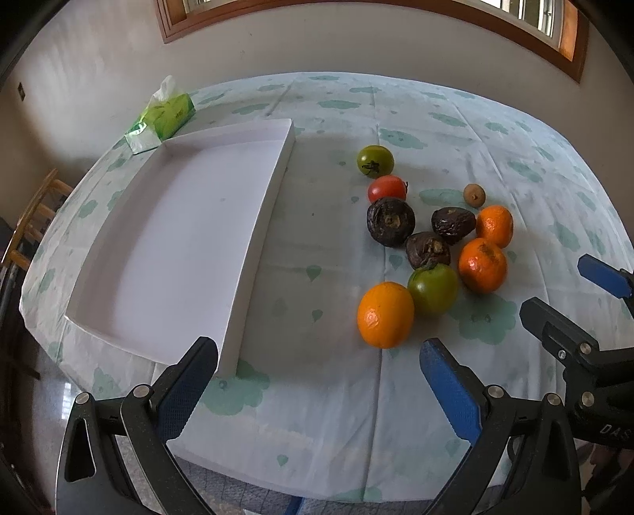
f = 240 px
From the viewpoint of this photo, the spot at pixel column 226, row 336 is 5.3 in away.
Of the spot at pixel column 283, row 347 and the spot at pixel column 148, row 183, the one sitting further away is the spot at pixel column 148, row 183.
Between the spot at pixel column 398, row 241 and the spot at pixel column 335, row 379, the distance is 4.3 in.
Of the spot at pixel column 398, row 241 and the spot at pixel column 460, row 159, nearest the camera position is the spot at pixel column 398, row 241.
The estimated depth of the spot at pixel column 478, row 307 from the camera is 6.2 in.
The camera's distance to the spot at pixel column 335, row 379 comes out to 5.7 in.
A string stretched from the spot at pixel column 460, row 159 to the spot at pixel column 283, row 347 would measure 11.6 in.
